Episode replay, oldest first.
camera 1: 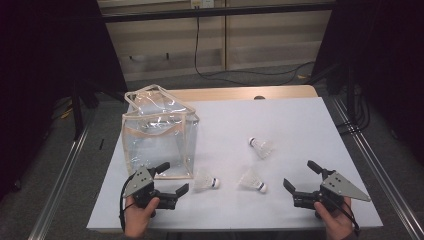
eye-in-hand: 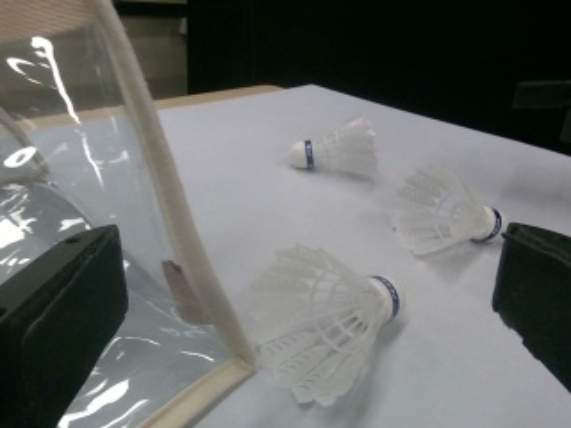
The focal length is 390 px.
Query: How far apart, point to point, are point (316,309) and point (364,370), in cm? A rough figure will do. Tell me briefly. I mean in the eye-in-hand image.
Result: About 4 centimeters, straight-line.
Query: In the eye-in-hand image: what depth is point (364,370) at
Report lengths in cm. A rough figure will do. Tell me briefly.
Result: Its depth is about 19 centimeters.
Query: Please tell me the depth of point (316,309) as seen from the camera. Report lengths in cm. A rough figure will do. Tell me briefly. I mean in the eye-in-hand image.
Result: 21 centimeters.
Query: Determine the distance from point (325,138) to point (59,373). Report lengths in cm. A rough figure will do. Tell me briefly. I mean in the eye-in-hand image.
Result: About 32 centimeters.
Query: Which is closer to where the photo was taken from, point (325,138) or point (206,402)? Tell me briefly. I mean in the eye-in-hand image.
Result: Going with point (206,402).
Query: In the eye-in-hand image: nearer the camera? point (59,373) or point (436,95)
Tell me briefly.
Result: Looks like point (59,373).
